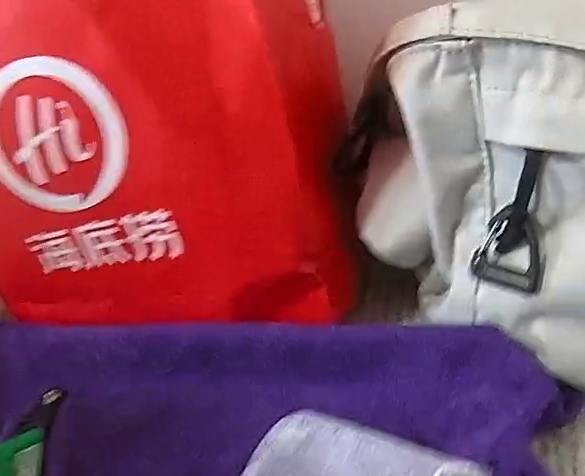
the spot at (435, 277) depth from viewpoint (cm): 27.3
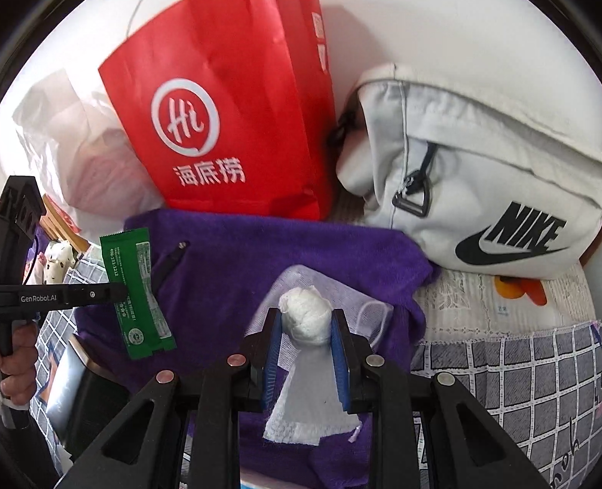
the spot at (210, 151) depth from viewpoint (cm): 20.4
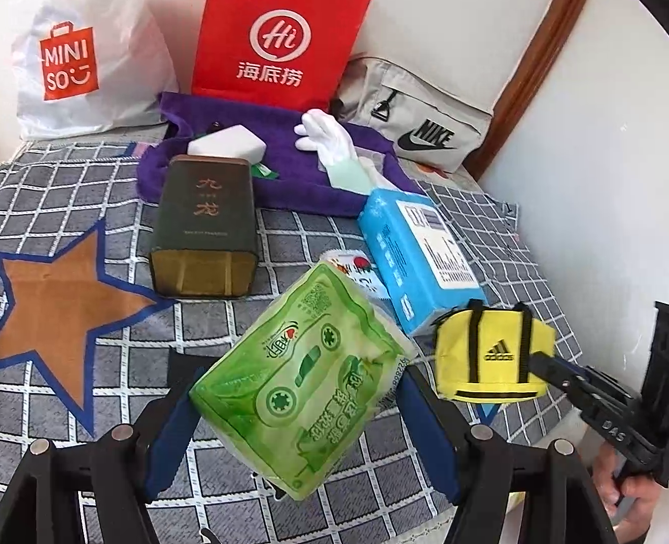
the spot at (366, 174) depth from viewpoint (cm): 41.2
